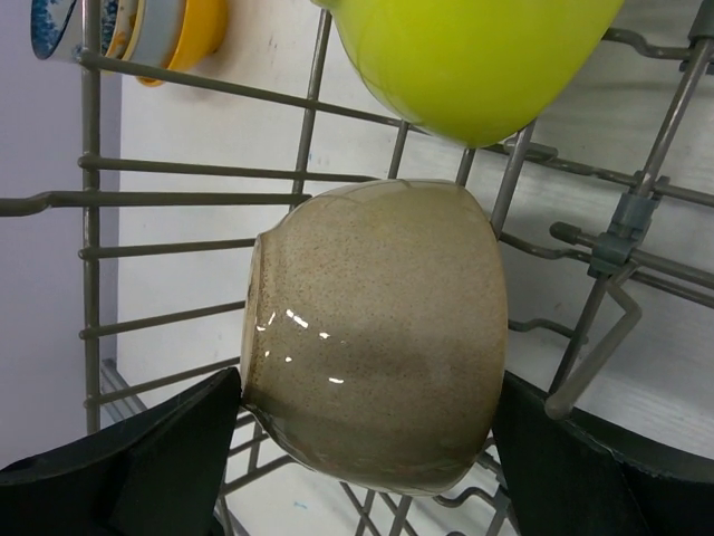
Prompt: Can the hand, opened 0.035 m, get around the beige bowl at (374, 336)?
Response: Nope.

Prompt: If I'm looking through this camera, how far away is the lime-yellow bowl at (469, 57)? I need it in m. Reply in plain English.
Response: Estimated at 0.105 m.

Prompt: Could you estimate how far the beige bowl at (374, 336) is from the camera? I need it in m. Reply in plain English.
Response: The camera is 0.108 m from the beige bowl at (374, 336).

Prompt: Distance between the beige bowl at (374, 336) and the lime-yellow bowl at (469, 57) please
I need it in m. Reply in plain English.
Response: It's about 0.071 m.

